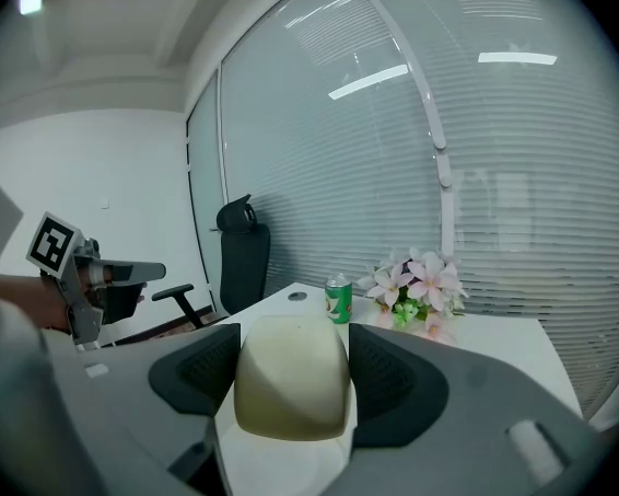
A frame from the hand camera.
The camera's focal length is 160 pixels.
Do you have the green can in sight? -> yep
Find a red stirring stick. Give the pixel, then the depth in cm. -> I don't see a red stirring stick.
Locate a black office chair and estimate the distance from the camera (cm). -> <242, 252>, 75.0 centimeters
Give me the depth of pixel <187, 232>. -> The camera is 156.4 centimeters from pixel <187, 232>.
